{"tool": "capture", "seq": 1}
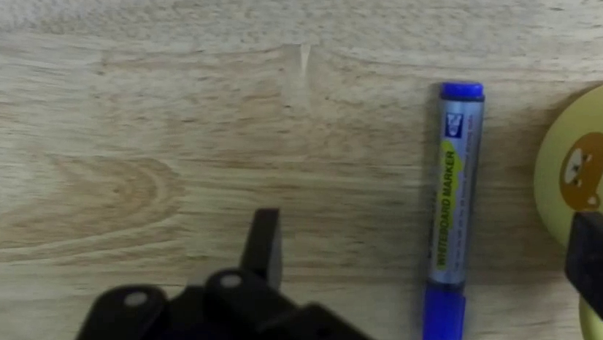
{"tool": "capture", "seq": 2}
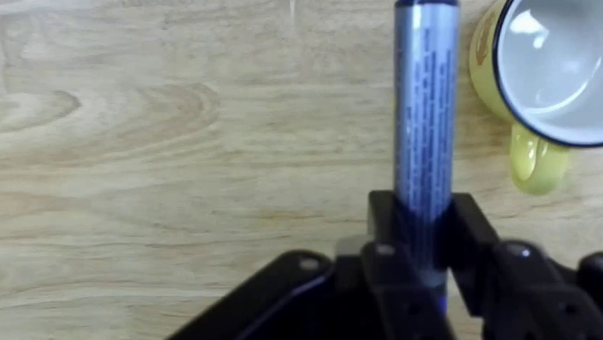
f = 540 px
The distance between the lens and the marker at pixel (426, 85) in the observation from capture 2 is 14.8 cm.
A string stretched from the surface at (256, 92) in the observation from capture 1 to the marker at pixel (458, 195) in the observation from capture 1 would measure 9.7 cm.
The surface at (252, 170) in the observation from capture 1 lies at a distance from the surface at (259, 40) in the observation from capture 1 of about 5.7 cm.
